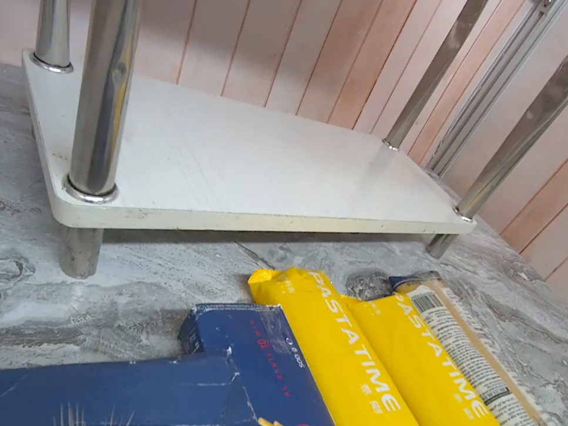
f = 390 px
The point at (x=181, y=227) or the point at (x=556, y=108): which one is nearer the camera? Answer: point at (x=181, y=227)
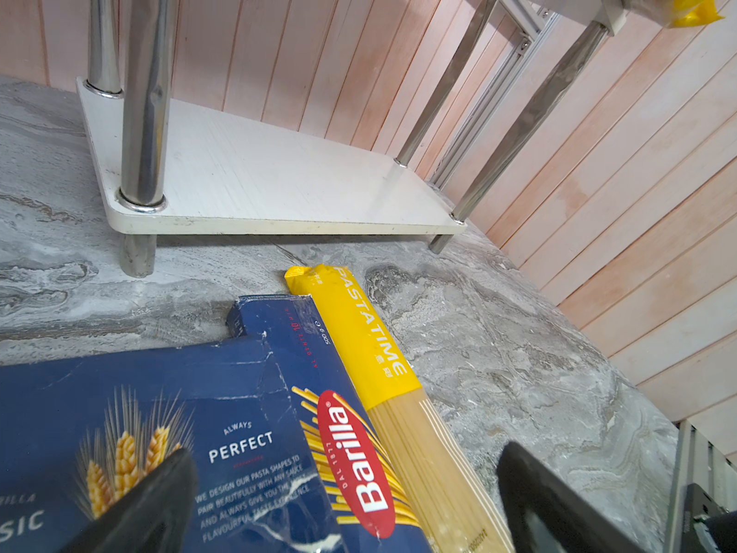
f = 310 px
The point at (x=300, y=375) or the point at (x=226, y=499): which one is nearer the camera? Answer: point at (x=226, y=499)
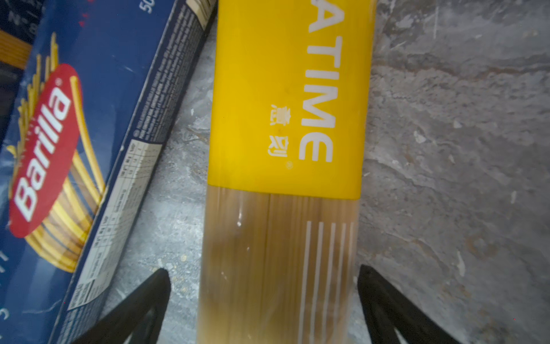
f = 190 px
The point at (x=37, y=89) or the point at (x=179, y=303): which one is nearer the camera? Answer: point at (x=37, y=89)
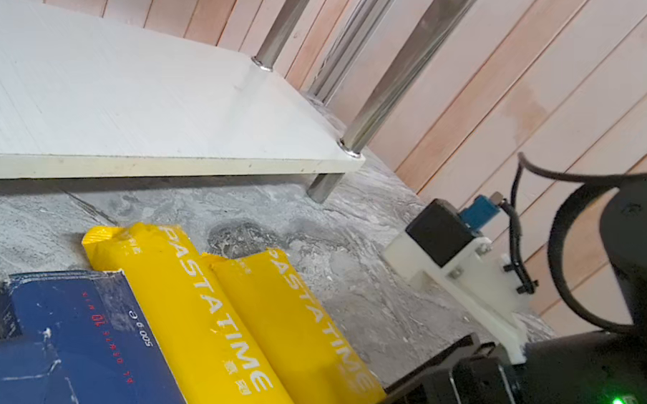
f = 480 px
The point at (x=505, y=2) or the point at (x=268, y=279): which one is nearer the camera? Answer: point at (x=268, y=279)
